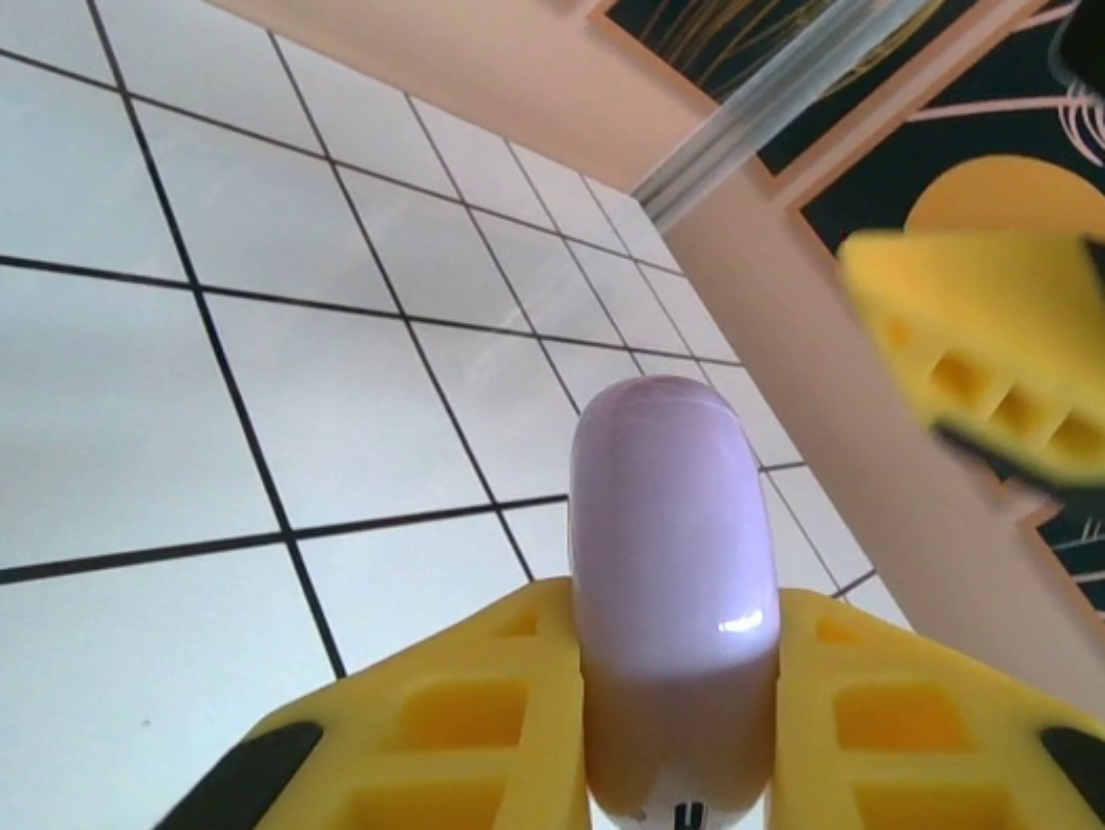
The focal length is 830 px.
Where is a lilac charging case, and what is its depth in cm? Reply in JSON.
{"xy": [673, 557], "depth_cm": 7.5}
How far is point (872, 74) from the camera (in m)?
0.78
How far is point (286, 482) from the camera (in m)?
0.27
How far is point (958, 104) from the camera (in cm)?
73.9
